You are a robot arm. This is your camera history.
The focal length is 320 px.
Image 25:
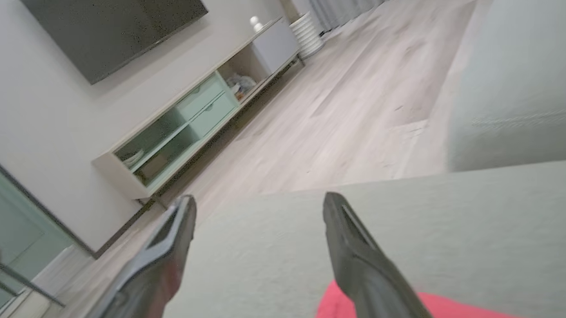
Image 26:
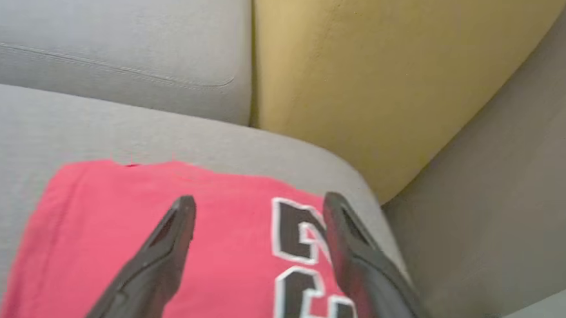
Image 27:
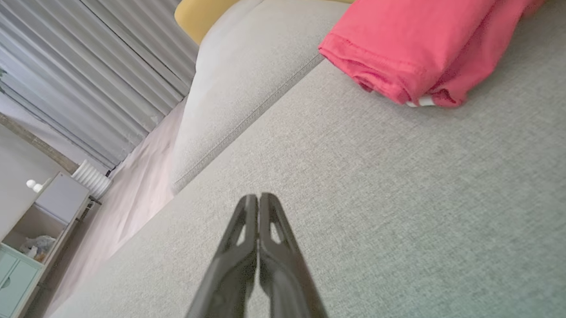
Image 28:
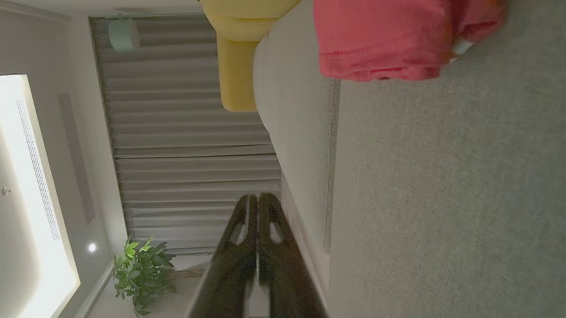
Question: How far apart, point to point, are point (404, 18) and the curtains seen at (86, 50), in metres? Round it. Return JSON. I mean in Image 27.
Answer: {"answer_m": 3.9}

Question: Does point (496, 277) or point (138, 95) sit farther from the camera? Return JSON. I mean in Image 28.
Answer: {"answer": "point (138, 95)"}

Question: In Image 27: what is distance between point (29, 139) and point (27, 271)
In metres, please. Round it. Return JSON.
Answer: {"answer_m": 1.6}

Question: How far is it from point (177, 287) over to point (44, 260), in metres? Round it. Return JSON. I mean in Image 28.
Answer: {"answer_m": 1.4}

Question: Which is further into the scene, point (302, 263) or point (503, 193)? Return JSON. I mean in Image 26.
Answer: {"answer": "point (503, 193)"}

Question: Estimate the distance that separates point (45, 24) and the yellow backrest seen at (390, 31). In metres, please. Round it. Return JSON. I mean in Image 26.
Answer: {"answer_m": 0.5}

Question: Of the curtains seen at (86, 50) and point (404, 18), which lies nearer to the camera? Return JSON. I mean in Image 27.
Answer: {"answer": "point (404, 18)"}

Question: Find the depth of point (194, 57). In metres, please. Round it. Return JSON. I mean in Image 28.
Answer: {"answer_m": 3.4}

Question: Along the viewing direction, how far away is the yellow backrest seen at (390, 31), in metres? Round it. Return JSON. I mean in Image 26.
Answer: {"answer_m": 0.4}

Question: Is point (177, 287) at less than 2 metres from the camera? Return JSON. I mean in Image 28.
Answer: {"answer": false}

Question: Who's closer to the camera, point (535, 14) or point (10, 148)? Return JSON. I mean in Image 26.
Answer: {"answer": "point (10, 148)"}

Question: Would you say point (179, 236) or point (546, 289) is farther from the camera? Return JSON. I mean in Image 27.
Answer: {"answer": "point (179, 236)"}

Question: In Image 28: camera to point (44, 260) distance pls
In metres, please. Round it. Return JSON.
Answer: {"answer_m": 2.8}

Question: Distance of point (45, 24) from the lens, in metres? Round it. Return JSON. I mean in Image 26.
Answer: {"answer_m": 0.4}

